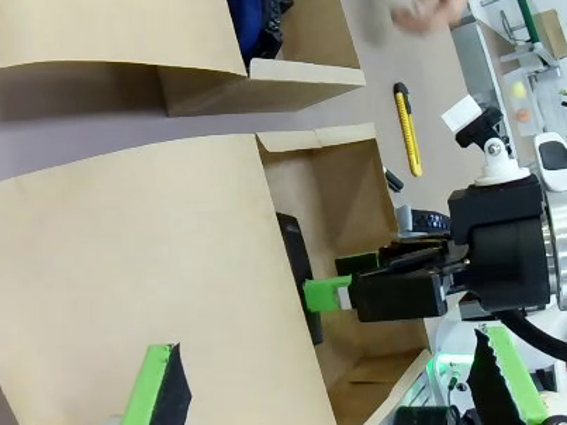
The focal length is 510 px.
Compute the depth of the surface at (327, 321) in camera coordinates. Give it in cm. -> 49.9
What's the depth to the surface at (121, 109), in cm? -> 35.6
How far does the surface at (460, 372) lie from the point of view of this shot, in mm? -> 940
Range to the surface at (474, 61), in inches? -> 104.9
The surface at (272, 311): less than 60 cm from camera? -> Yep.
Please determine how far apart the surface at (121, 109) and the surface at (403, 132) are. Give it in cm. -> 47.1
